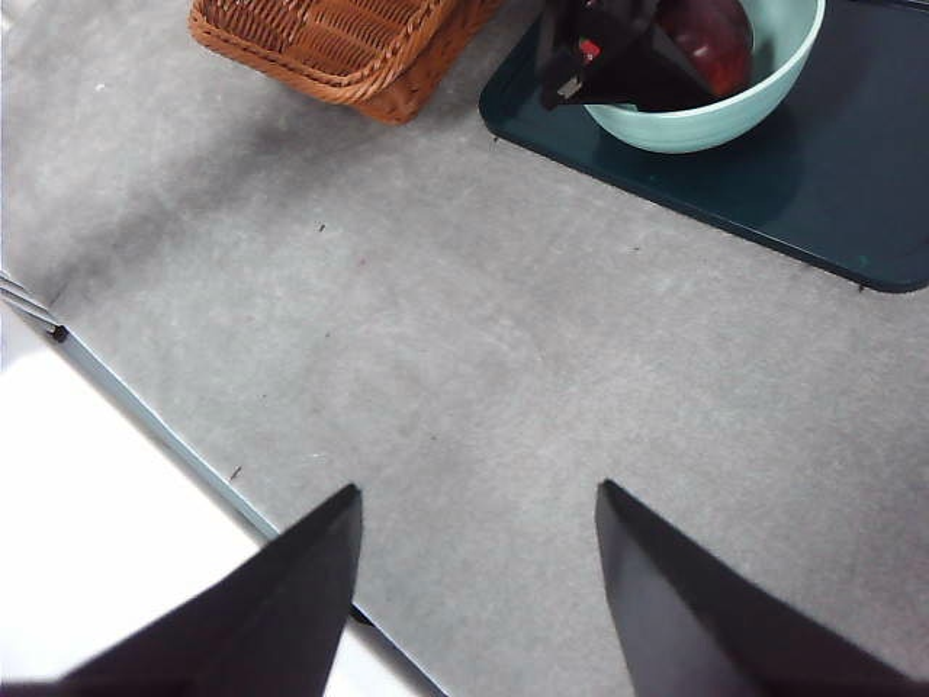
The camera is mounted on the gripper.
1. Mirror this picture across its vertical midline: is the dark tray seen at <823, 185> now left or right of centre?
left
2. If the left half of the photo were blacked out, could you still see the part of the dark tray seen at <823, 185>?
yes
